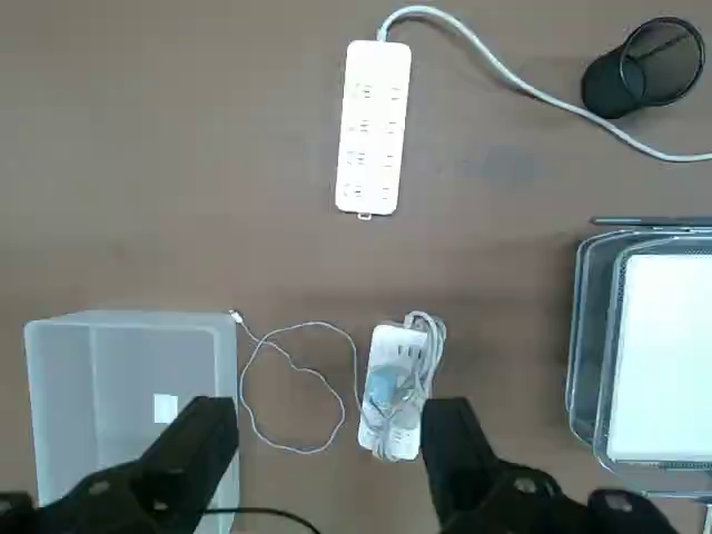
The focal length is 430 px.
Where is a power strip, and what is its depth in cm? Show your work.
Location: (376, 77)
Edges: (340, 128), (403, 133)
Span in pixels = sqrt((403 - 340)**2 + (133 - 128)**2) = 63 px
True span ~ 8.1 cm
Distance = focal length * true span / span in pixels = 430 * 8.1 / 63 = 55.3 cm
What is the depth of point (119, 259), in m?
0.604
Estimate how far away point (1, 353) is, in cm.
63.0
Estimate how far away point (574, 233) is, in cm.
58.2
